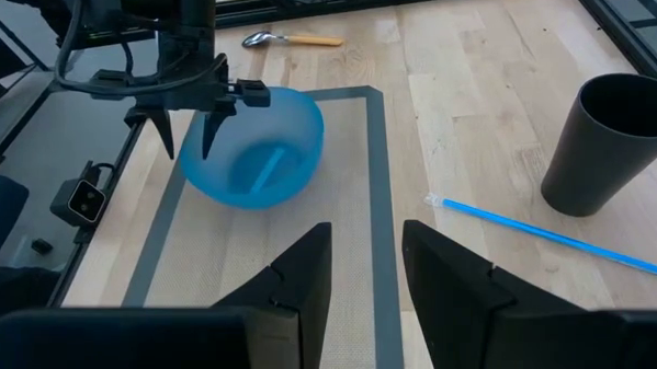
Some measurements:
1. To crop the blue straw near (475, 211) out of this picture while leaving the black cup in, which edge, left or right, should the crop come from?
left
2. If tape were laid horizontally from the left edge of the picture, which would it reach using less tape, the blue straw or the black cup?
the blue straw
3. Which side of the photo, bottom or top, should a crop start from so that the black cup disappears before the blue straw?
top
